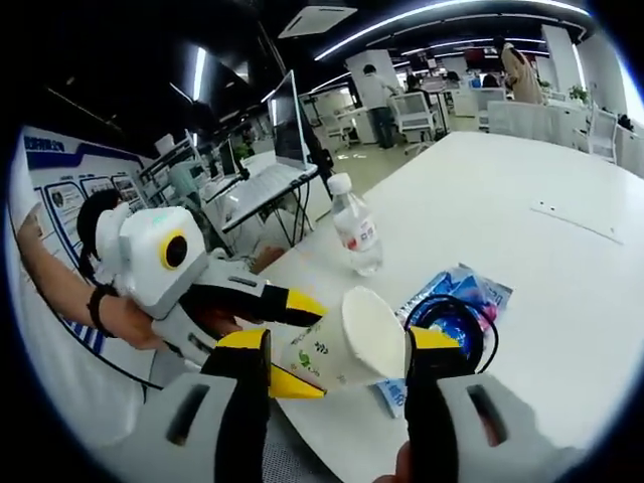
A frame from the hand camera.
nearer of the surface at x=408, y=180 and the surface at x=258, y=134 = surface at x=408, y=180
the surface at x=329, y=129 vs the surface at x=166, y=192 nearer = surface at x=166, y=192
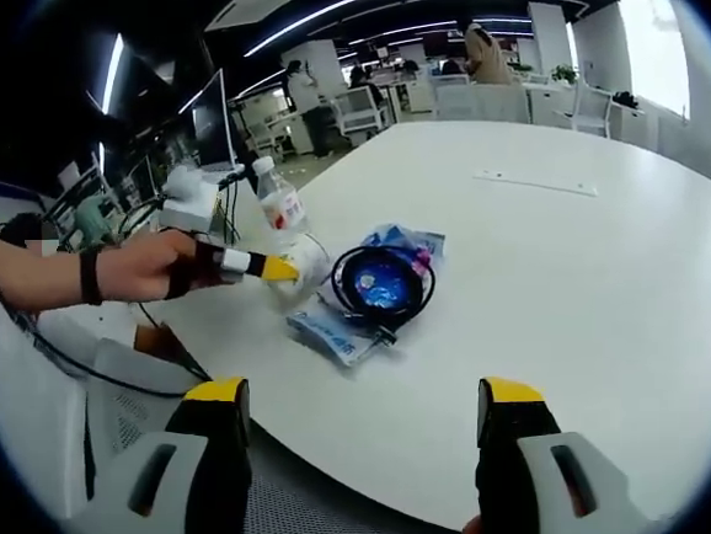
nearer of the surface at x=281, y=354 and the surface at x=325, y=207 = surface at x=281, y=354
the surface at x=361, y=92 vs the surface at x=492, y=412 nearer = surface at x=492, y=412
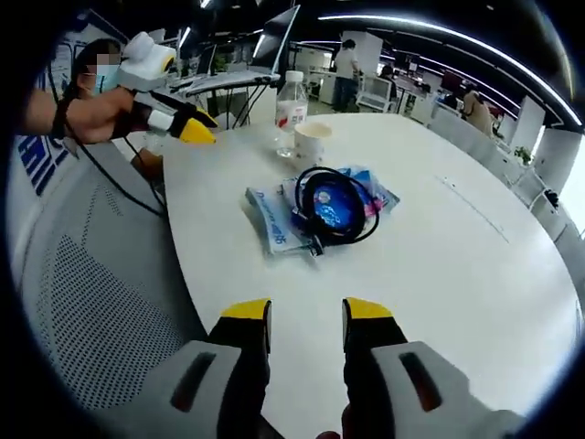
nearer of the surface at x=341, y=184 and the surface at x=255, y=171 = surface at x=341, y=184
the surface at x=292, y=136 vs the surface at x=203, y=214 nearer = surface at x=203, y=214
